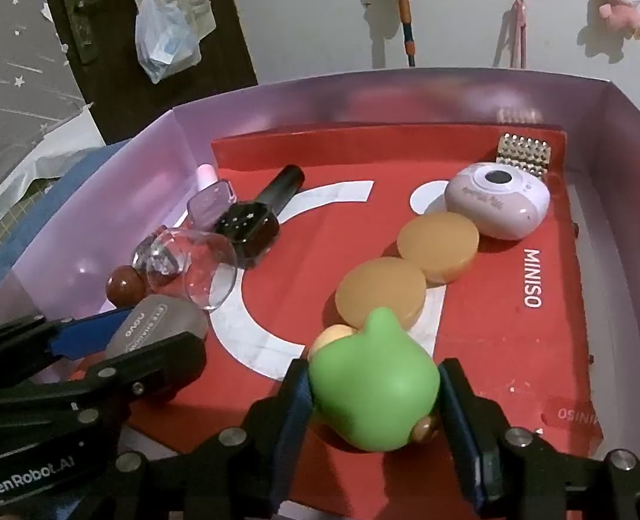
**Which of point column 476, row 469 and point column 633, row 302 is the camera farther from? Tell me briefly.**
Point column 633, row 302 sits farther back.

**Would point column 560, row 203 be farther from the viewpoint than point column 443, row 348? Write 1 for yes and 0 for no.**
1

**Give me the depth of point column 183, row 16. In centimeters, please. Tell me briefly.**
I'd say 85.6 cm.

